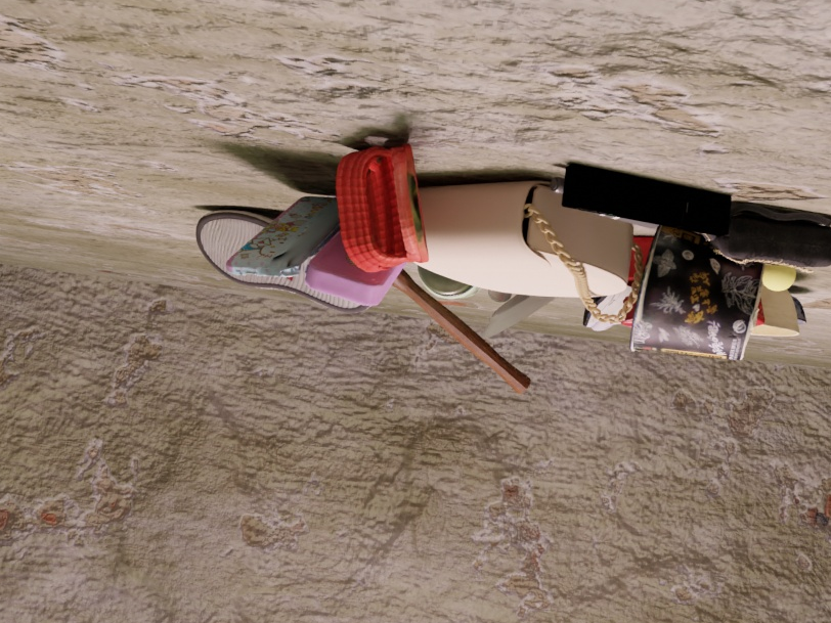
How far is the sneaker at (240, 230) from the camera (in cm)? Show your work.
Opposite edges: (211, 264), (366, 307)
Physical size across the line of sight ~ 21.3 cm
Apparent size = sqrt((366 - 211)**2 + (307 - 264)**2) = 161 px
Focal length ~ 940 px
Depth = focal length * physical size / apparent size = 940 * 21.3 / 161 = 124.4 cm
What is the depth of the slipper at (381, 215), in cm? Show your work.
Opposite edges: (368, 147), (386, 270)
Physical size across the line of sight ~ 10.5 cm
Apparent size = sqrt((386 - 368)**2 + (270 - 147)**2) = 124 px
Depth = focal length * physical size / apparent size = 940 * 10.5 / 124 = 79.6 cm
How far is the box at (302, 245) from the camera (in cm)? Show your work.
Opposite edges: (286, 208), (378, 304)
Physical size across the line of sight ~ 13.3 cm
Apparent size = sqrt((378 - 286)**2 + (304 - 208)**2) = 133 px
Depth = focal length * physical size / apparent size = 940 * 13.3 / 133 = 94.0 cm
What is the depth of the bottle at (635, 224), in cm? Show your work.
Opposite edges: (550, 181), (652, 233)
Physical size across the line of sight ~ 9.8 cm
Apparent size = sqrt((652 - 550)**2 + (233 - 181)**2) = 114 px
Depth = focal length * physical size / apparent size = 940 * 9.8 / 114 = 80.8 cm
